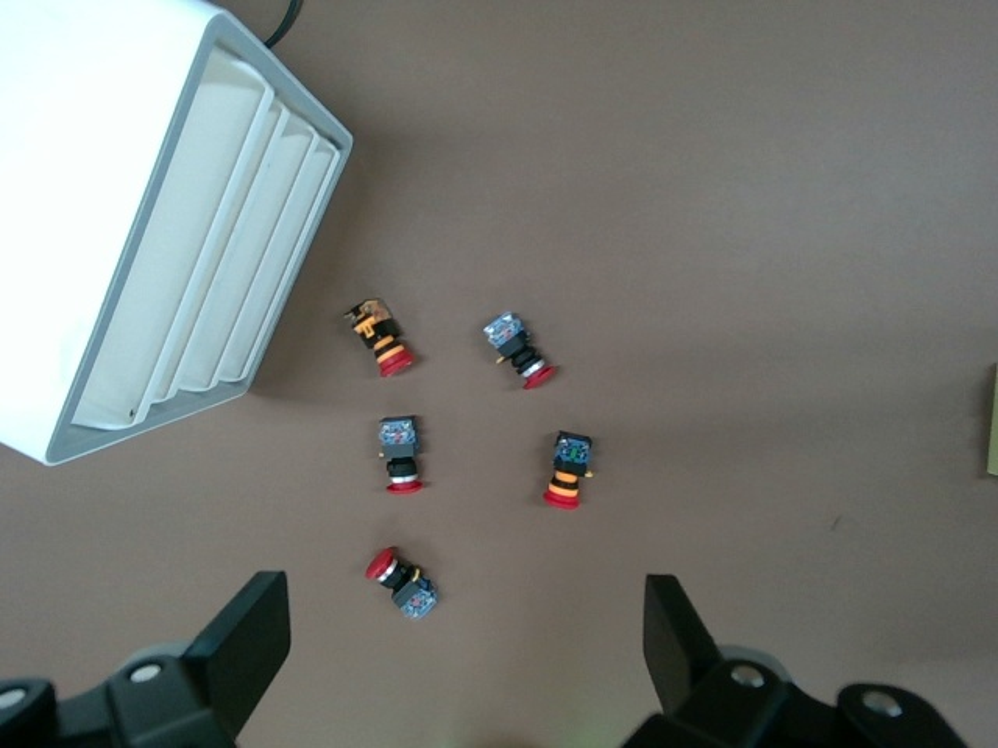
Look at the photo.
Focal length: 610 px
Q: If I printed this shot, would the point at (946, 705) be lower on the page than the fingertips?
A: yes
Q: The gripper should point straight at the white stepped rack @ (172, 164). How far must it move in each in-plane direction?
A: left: 18.1 cm, then up: 17.1 cm
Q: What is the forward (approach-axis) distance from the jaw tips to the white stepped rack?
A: 19.7 cm
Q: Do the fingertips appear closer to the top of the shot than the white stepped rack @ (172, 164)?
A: no
